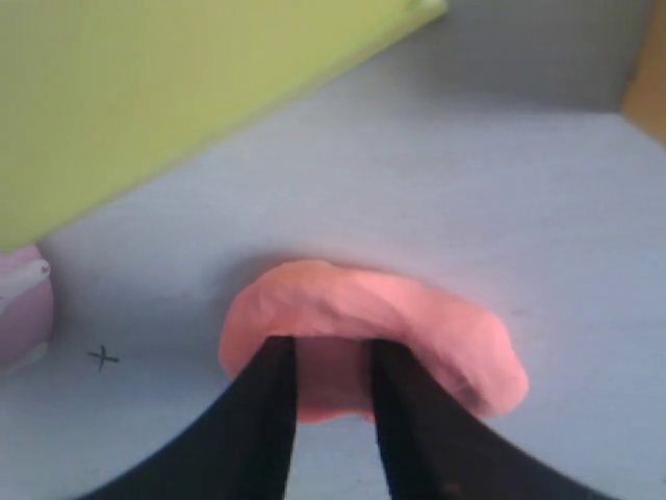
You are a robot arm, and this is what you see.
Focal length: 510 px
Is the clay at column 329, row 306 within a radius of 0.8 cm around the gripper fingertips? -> no
